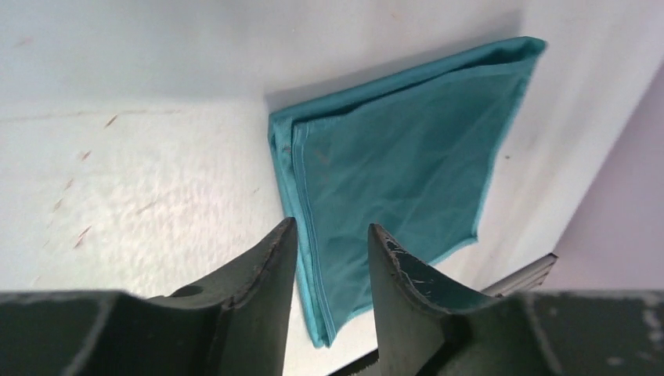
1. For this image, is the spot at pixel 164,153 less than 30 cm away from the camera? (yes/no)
yes
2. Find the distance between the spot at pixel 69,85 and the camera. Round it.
Depth: 13 cm.
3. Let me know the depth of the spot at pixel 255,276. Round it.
9 cm, roughly.
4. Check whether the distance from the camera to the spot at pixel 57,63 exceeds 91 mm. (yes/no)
yes
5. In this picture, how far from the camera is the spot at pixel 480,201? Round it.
It's about 38 cm away.
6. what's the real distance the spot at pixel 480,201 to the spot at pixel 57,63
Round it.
Estimated: 38 cm.
